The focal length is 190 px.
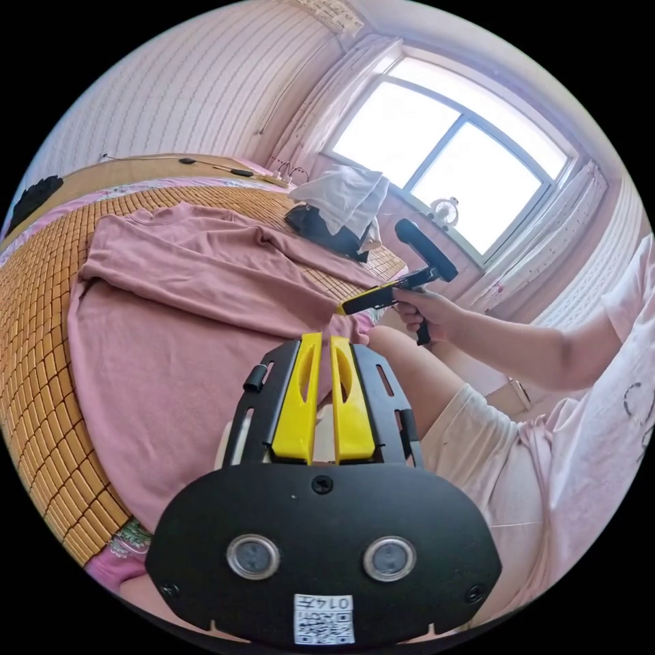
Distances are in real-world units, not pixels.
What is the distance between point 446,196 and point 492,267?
83.0 cm

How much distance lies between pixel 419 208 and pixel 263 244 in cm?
177.8

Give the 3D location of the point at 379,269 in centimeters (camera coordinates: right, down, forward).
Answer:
(23.4, -31.5, 87.4)

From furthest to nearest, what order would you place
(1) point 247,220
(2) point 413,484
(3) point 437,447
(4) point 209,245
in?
(1) point 247,220 > (4) point 209,245 > (3) point 437,447 > (2) point 413,484

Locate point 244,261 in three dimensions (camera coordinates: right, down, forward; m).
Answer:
(-0.203, -0.175, 0.414)

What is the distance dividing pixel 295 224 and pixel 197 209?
382 mm

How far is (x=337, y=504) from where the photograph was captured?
0.04m

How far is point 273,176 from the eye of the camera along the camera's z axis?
1.10m

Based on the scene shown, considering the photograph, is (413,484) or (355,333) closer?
(413,484)

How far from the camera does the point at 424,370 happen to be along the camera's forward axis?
358 mm

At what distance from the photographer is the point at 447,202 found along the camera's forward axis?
1.38 metres

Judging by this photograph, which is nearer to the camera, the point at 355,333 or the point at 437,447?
the point at 437,447

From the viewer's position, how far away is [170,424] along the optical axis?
0.541 ft

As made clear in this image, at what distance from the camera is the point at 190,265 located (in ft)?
1.04

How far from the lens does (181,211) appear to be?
384mm

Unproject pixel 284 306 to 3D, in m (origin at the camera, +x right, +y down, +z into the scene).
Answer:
(-0.093, -0.058, 0.382)

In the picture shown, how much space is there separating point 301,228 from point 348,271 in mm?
257

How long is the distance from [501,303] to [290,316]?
185.7 centimetres

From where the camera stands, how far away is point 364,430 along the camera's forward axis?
6.8 centimetres

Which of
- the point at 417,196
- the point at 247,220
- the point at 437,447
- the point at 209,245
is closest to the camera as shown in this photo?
the point at 437,447

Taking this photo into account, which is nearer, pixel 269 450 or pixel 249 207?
pixel 269 450

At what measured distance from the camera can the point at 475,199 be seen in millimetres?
1281

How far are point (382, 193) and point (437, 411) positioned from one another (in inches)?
32.23
